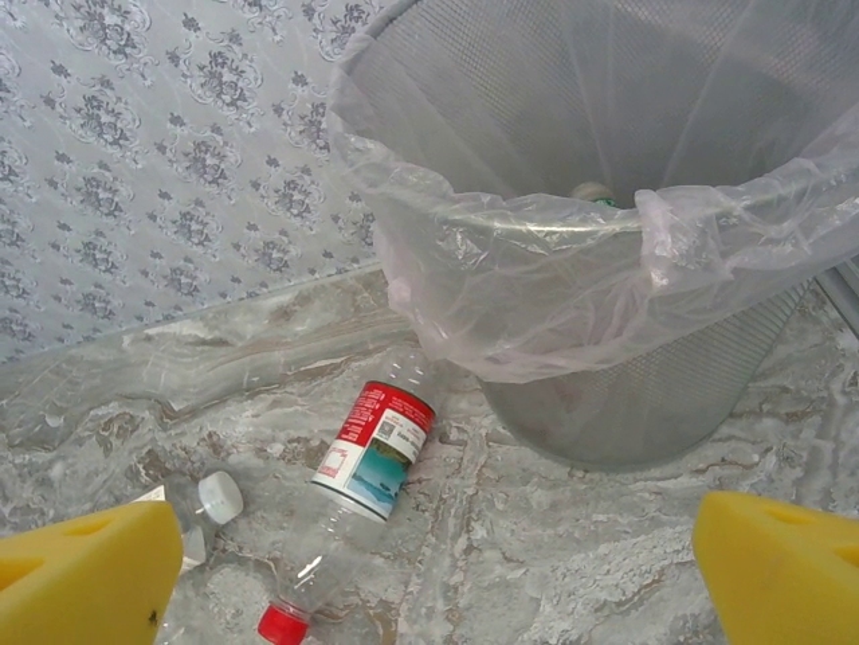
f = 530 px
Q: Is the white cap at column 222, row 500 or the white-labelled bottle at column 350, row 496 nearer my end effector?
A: white-labelled bottle
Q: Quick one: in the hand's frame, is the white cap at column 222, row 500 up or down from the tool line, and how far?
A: 23.5 cm down
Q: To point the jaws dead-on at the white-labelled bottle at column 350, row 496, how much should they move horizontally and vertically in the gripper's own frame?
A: 5.8 cm left and 19.9 cm down
